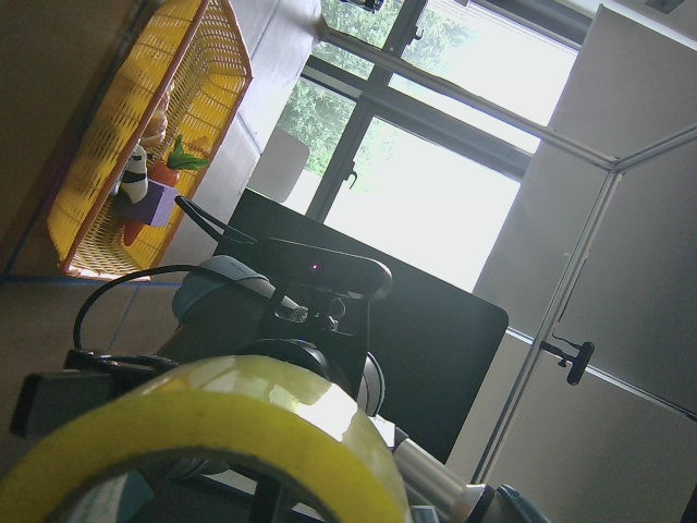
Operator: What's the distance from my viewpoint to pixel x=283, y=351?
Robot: 0.286m.
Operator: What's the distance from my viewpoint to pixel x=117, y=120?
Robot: 0.596m.
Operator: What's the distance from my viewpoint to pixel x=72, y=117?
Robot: 0.572m.
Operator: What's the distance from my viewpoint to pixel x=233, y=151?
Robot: 1.177m.
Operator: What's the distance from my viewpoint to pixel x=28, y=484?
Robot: 0.118m.
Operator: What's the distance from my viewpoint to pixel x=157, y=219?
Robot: 0.743m.
